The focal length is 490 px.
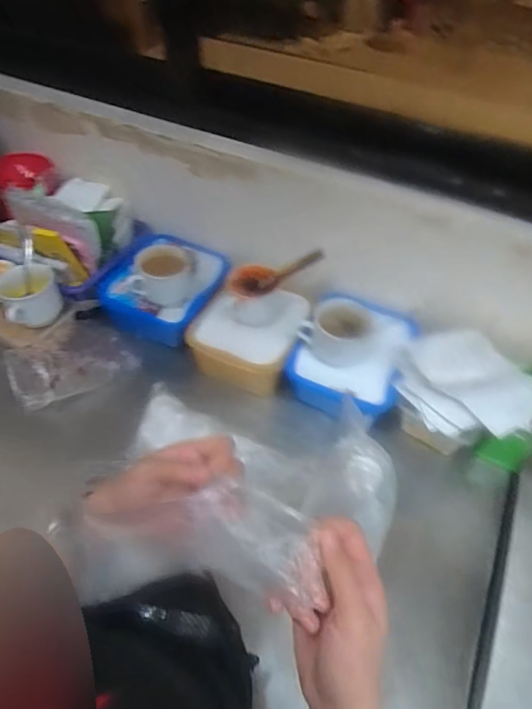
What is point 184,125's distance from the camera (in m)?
0.786

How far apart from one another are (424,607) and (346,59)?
1771mm

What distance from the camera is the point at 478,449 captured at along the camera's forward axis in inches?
27.86

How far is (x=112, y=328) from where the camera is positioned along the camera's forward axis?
79.8cm

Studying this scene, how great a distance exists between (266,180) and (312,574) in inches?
23.10

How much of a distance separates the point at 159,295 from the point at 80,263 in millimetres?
150

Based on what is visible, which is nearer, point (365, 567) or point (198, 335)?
point (365, 567)

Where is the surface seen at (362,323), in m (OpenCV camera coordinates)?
(0.138, -0.044, 0.702)

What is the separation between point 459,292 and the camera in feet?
2.377

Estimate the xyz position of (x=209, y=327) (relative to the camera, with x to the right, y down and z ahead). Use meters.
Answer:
(-0.088, -0.042, 0.770)

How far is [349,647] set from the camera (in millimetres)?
319

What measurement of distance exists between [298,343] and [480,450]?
0.303 meters

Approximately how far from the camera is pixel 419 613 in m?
0.581

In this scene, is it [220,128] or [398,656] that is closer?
[398,656]

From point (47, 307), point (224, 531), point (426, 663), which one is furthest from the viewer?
point (47, 307)

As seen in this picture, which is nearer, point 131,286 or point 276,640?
point 276,640

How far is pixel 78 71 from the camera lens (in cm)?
79.4

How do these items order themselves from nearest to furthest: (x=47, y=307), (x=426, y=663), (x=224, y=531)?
(x=224, y=531), (x=426, y=663), (x=47, y=307)

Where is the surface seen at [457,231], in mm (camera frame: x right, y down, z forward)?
(267, -171, 686)

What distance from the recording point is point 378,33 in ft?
5.502

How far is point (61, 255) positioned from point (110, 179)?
0.182 metres

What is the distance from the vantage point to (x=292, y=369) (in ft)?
2.367

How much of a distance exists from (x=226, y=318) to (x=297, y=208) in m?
0.204
